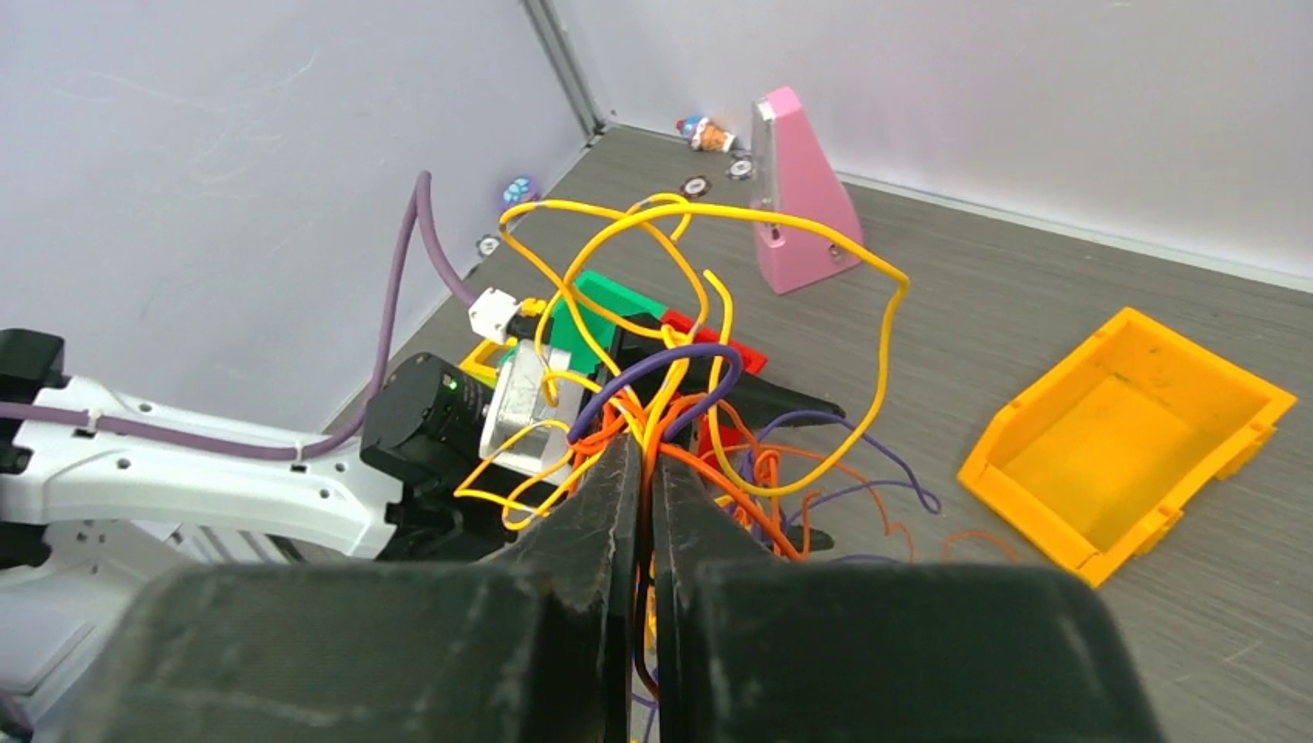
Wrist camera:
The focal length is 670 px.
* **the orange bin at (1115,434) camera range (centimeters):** 53.6
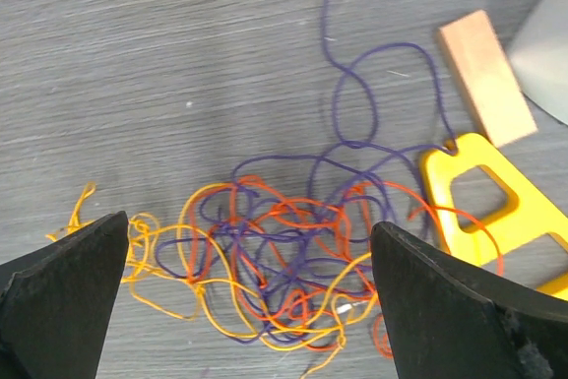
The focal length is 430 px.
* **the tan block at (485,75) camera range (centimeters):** 23.8
